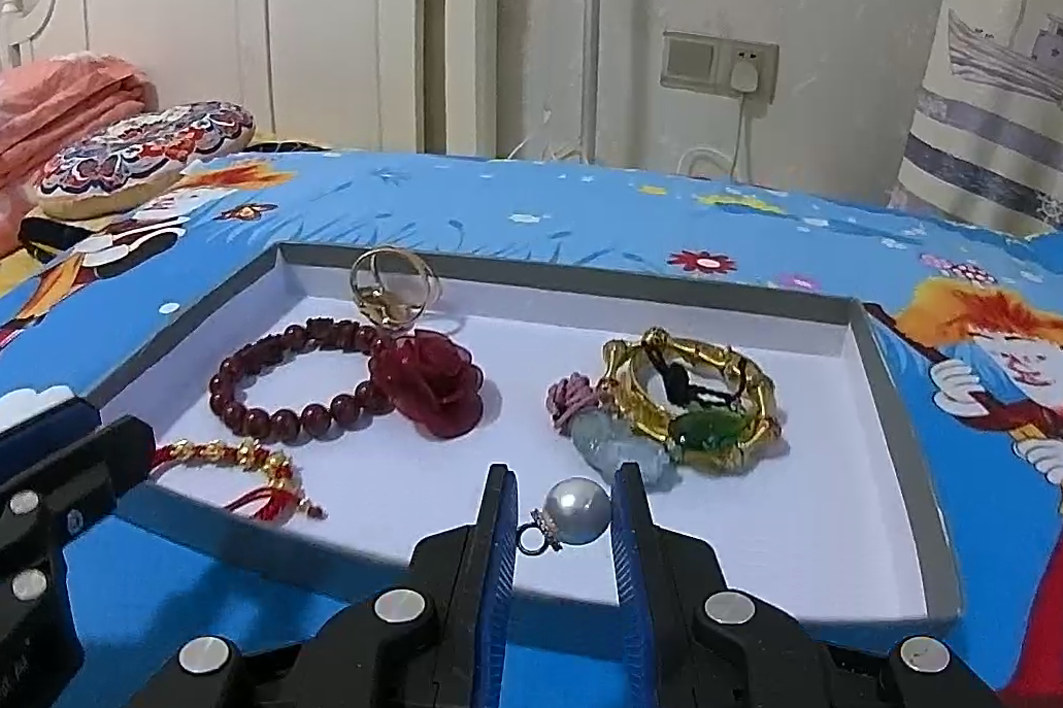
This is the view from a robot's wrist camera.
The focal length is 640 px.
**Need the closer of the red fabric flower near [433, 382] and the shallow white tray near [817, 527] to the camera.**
shallow white tray

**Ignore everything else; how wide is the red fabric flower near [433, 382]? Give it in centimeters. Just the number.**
3.2

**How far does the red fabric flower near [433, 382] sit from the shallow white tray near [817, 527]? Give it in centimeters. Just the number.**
14.4

